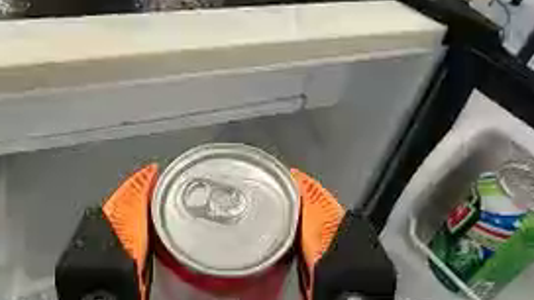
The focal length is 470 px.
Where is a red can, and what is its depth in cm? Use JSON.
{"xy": [222, 200], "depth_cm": 15.8}
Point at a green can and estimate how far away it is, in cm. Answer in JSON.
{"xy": [511, 216], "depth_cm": 33.9}
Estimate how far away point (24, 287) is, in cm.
51.8
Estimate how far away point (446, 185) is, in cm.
40.1
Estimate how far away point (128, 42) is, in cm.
31.2
